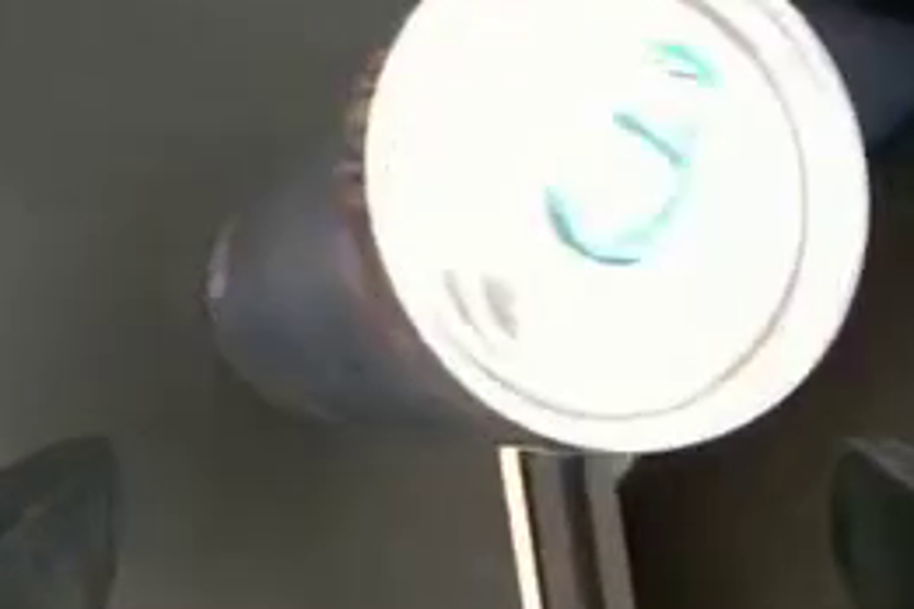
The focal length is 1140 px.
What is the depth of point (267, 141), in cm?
23.1
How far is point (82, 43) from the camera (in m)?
0.223
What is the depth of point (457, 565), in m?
0.232
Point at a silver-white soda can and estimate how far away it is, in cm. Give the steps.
Location: (551, 271)
Endpoints: (375, 67), (770, 408)
Size in the image = √((770 − 375)² + (408 − 67)²) = 522 px
True size ≈ 4.7 cm
Distance = focal length × true size ÷ size in the image = 1140 × 4.7 ÷ 522 = 10.3 cm
